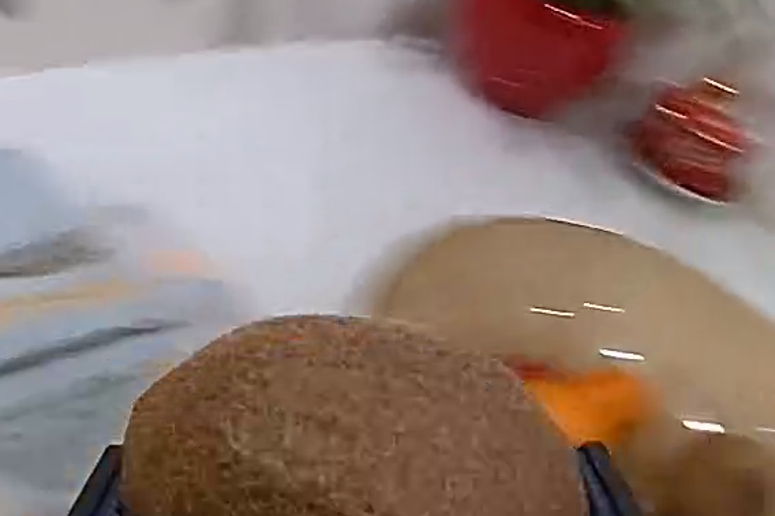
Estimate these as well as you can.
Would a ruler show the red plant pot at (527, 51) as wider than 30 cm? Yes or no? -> no
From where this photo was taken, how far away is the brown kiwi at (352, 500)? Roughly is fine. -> 9 cm or so.
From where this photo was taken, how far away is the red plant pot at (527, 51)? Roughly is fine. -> 66 cm from the camera.
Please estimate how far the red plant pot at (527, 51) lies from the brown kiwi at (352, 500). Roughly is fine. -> I get 62 cm.
